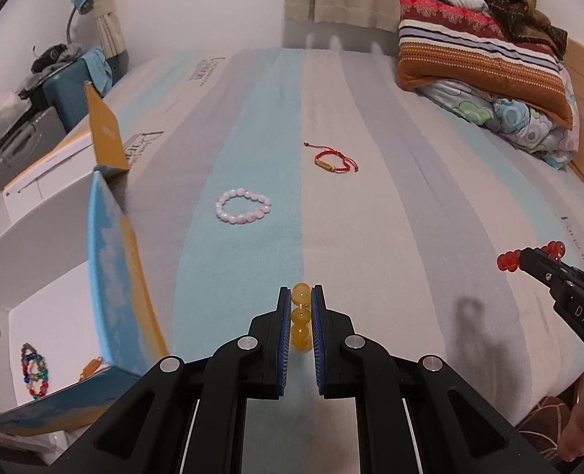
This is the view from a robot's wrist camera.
For this image, determine the depth of pixel (459, 220).
[a] 58.1cm [b] 10.7cm [c] 33.1cm [d] 18.8cm
c
Depth estimate for pixel (123, 286), please.
[a] 11.4cm [b] 18.9cm
b
Is it the case that pixel (189, 196) is closer to the camera than pixel (164, 287)?
[a] No [b] Yes
a
